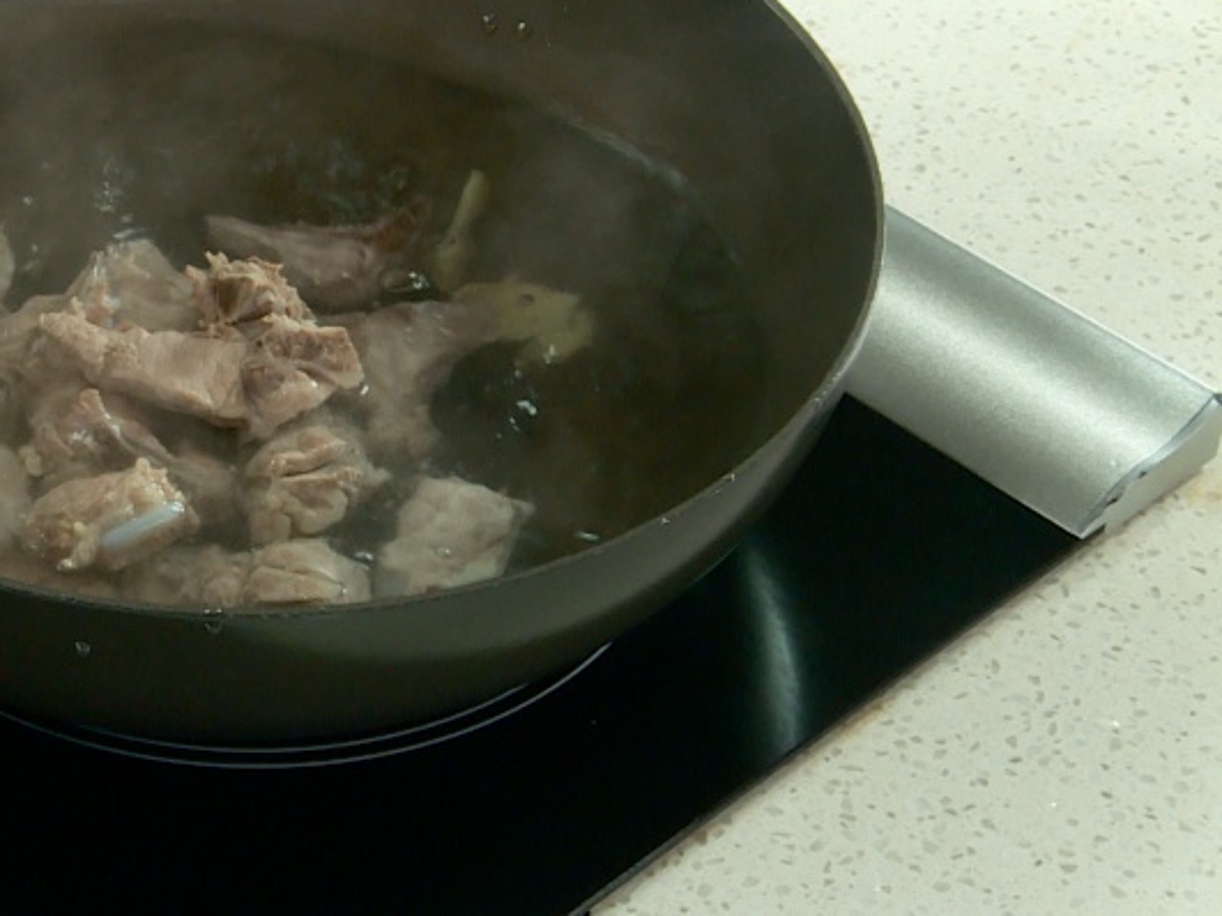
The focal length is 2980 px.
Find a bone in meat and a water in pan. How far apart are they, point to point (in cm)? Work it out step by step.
Bone in meat: at (215, 369), depth ≈ 63.7 cm
Water in pan: at (238, 153), depth ≈ 70.0 cm
Difference in the image plane ≈ 4.9 cm
Depth difference = 70.0 − 63.7 = 6.3 cm
Straight-line distance = √(difference in the image plane² + depth difference²) = √(4.9² + 6.3²) = 8.0 cm
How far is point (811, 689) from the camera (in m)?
0.581
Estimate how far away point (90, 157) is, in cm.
69.7
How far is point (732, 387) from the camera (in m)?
0.631
